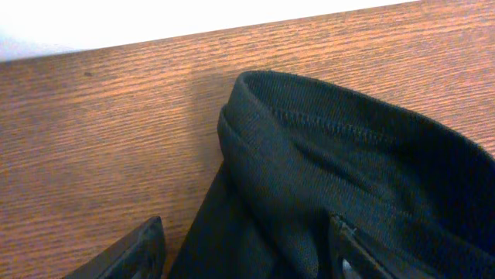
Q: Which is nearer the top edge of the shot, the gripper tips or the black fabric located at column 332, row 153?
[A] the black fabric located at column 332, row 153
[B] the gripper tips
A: [A]
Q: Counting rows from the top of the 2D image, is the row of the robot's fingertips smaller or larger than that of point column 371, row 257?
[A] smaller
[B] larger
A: [A]
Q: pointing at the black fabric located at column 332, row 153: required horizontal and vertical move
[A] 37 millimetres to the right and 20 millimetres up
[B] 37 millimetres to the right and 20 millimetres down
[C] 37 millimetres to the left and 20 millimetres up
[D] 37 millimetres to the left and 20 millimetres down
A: [A]
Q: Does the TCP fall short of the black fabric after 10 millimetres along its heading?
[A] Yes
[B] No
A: [A]
